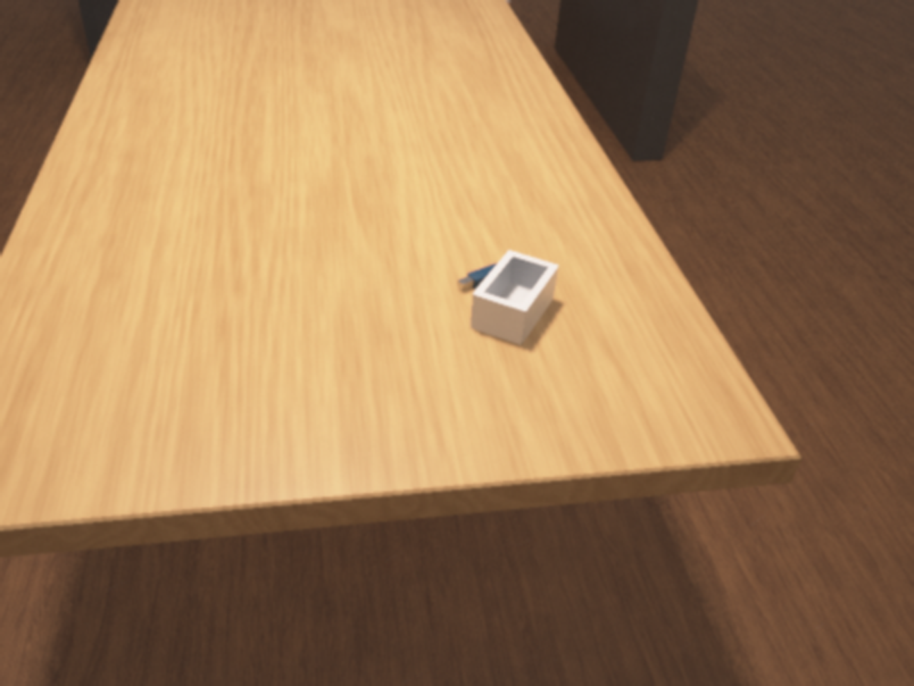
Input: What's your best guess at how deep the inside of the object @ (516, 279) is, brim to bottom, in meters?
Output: around 0.028 m
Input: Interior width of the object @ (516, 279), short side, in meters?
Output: around 0.033 m
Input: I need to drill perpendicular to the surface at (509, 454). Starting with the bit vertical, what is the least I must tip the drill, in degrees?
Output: around 0°
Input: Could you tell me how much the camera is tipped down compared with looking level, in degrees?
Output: around 39°
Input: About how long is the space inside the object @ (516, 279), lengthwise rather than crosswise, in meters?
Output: around 0.061 m
